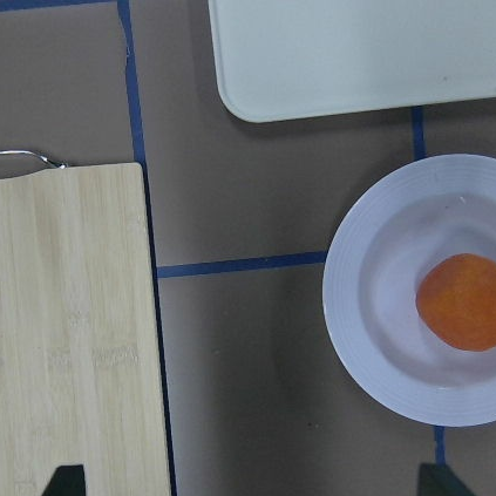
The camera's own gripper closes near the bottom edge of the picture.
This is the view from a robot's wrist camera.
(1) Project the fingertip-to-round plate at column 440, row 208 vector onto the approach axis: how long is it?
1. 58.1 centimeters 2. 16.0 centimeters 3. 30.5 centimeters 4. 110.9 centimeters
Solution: 3.
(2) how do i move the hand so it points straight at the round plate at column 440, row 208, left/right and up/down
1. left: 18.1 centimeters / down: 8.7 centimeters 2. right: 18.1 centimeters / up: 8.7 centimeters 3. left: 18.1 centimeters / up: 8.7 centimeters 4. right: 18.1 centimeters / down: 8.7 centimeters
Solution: 2.
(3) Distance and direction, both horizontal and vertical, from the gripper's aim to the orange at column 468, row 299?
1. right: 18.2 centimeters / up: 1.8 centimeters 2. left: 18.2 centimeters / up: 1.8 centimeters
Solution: 1.
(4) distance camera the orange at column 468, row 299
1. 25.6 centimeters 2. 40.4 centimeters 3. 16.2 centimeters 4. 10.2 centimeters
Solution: 2.
